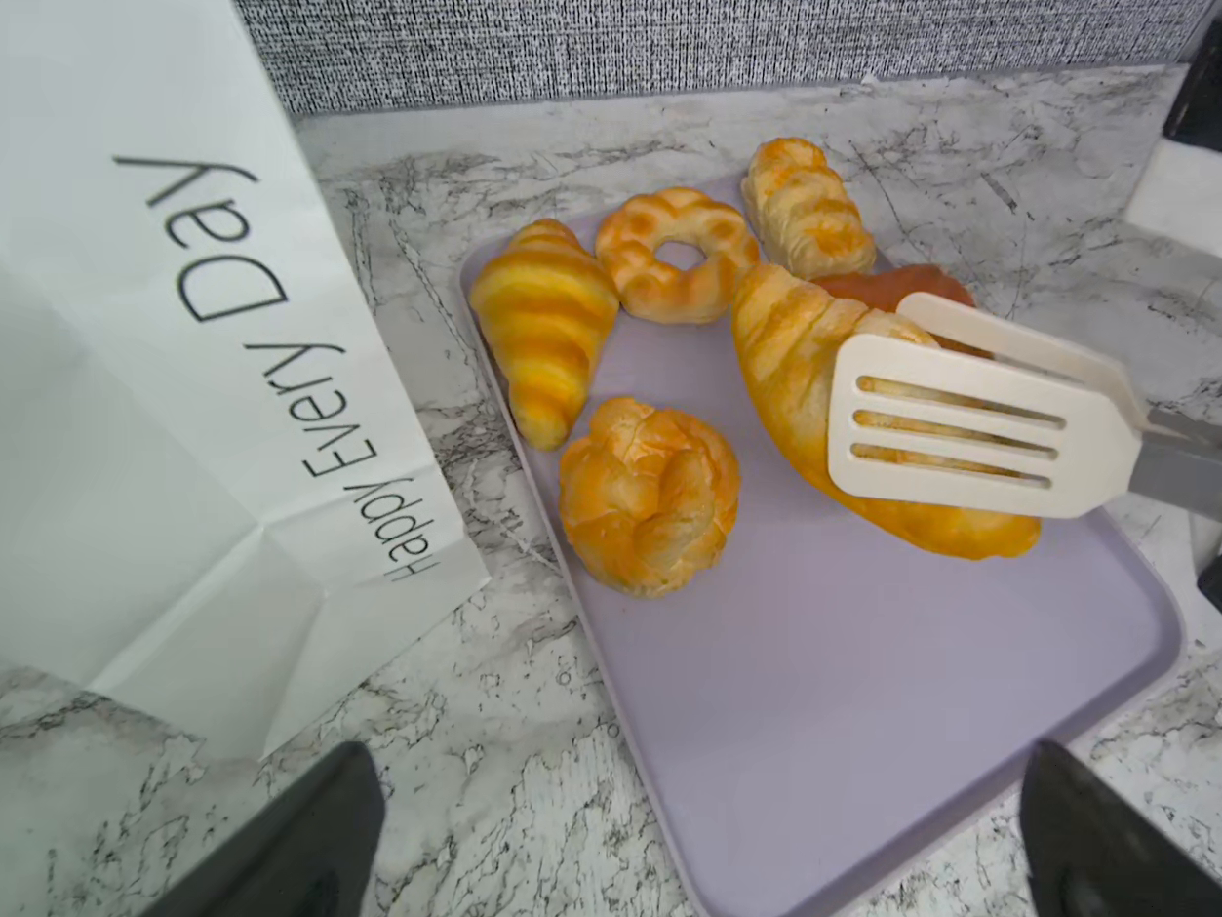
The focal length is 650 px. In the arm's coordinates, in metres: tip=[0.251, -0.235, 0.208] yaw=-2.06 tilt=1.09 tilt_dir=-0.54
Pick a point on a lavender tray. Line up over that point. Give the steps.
Lavender tray: at (845, 718)
Where the gripper would land: (638, 861)
Offset right in the picture ≈ 0.090 m
Offset up in the picture ≈ 0.050 m
Picture right, in the arm's axes = (cos(yaw), sin(yaw)) = (cos(-2.06), sin(-2.06)) = (-0.470, -0.883)
Picture up, in the arm's axes = (-sin(yaw), cos(yaw)) = (0.883, -0.470)
Move = offset right × picture right + offset up × picture up = 0.090 × (-0.470, -0.883) + 0.050 × (0.883, -0.470) = (0.002, -0.103) m
Goal = tip + move = (0.251, -0.235) + (0.002, -0.103) = (0.253, -0.338) m
Length of the move = √(0.002² + (-0.103)²) = 0.103 m
Lined up before the move (within 0.02 m)? 0.103 ≥ 0.02, so no
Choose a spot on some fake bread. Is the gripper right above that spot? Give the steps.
Fake bread: at (647, 494)
Where the gripper would land: (638, 861)
Offset right in the picture ≈ -0.002 m
Offset up in the picture ≈ 0.126 m
Picture right, in the arm's axes = (cos(yaw), sin(yaw)) = (cos(-2.06), sin(-2.06)) = (-0.470, -0.883)
Picture up, in the arm's axes = (-sin(yaw), cos(yaw)) = (0.883, -0.470)
Move = offset right × picture right + offset up × picture up = -0.002 × (-0.470, -0.883) + 0.126 × (0.883, -0.470) = (0.112, -0.057) m
Goal = tip + move = (0.251, -0.235) + (0.112, -0.057) = (0.363, -0.292) m
Length of the move = √(0.112² + (-0.057)²) = 0.126 m
Lined up (within 0.02 m)? 0.126 ≥ 0.02, so no
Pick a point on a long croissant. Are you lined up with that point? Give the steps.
Long croissant: at (783, 352)
Where the gripper would land: (638, 861)
Offset right in the picture ≈ 0.044 m
Offset up in the picture ≈ 0.141 m
Picture right, in the arm's axes = (cos(yaw), sin(yaw)) = (cos(-2.06), sin(-2.06)) = (-0.470, -0.883)
Picture up, in the arm's axes = (-sin(yaw), cos(yaw)) = (0.883, -0.470)
Move = offset right × picture right + offset up × picture up = 0.044 × (-0.470, -0.883) + 0.141 × (0.883, -0.470) = (0.104, -0.105) m
Goal = tip + move = (0.251, -0.235) + (0.104, -0.105) = (0.355, -0.340) m
Length of the move = √(0.104² + (-0.105)²) = 0.148 m
Lined up (within 0.02 m)? 0.148 ≥ 0.02, so no
